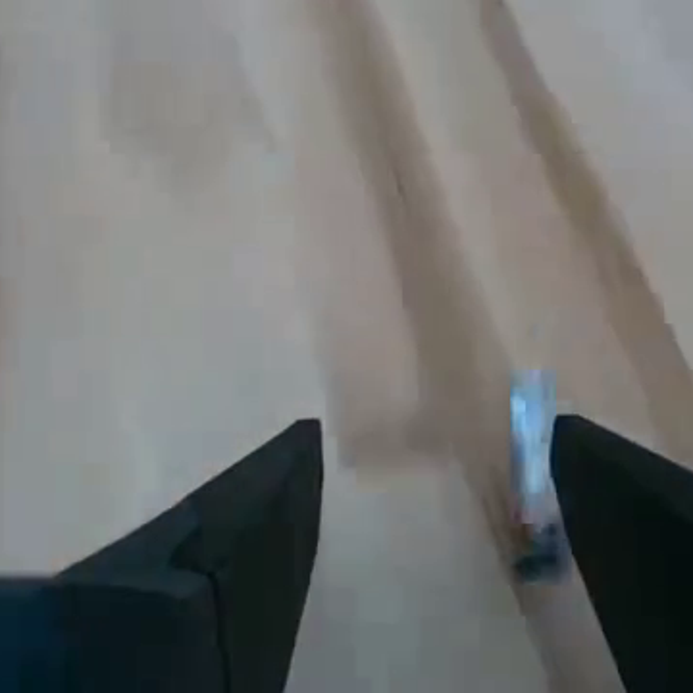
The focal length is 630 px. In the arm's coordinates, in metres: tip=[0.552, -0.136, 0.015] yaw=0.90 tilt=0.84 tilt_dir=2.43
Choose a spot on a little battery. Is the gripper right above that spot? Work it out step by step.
Little battery: at (534, 472)
Going straight down, the gripper lands at: (434, 484)
Error right in the picture ≈ 0.021 m
Error up in the picture ≈ 0.003 m
Picture right, in the arm's axes = (cos(yaw), sin(yaw)) = (cos(0.90), sin(0.90)) = (0.622, 0.783)
Picture up, in the arm's axes = (-sin(yaw), cos(yaw)) = (-0.783, 0.622)
Move = error right × picture right + error up × picture up = 0.021 × (0.622, 0.783) + 0.003 × (-0.783, 0.622) = (0.011, 0.018) m
Target = tip + move = (0.552, -0.136) + (0.011, 0.018) = (0.563, -0.118) m
Length of the move = √(0.011² + 0.018²) = 0.021 m
Lined up (within 0.02 m)? 0.021 ≥ 0.02, so no
